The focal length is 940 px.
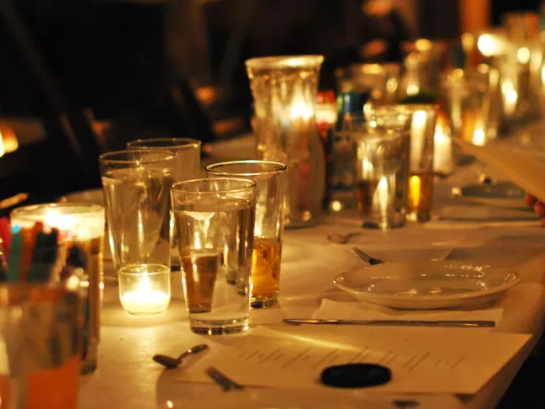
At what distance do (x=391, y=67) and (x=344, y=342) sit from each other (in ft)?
5.82

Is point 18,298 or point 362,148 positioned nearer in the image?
point 18,298

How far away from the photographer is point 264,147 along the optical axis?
5.64ft

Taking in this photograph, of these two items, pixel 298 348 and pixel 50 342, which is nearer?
pixel 50 342

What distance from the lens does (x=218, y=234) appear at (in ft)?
3.52

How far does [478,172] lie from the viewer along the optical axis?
7.44ft

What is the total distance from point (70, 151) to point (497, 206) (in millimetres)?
1086

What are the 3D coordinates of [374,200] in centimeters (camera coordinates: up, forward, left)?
(1, 168, -18)

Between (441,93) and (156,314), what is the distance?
5.45ft

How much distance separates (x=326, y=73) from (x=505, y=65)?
0.61 m

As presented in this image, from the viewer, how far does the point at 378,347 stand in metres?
1.02

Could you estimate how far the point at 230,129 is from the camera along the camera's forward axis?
3.44 meters

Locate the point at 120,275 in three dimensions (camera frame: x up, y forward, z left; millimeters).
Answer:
(-90, 1200, 193)

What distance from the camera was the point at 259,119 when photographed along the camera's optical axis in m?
1.72

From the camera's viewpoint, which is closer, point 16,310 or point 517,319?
point 16,310

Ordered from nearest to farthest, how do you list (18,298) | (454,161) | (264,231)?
(18,298), (264,231), (454,161)

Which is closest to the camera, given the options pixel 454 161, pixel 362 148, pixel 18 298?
pixel 18 298

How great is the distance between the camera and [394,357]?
3.22ft

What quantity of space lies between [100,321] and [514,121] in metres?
2.30

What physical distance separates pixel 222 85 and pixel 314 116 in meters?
4.91

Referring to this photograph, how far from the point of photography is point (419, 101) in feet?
6.92

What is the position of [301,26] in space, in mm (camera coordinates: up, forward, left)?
(1490, 7915, -243)

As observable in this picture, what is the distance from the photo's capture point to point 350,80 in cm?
249
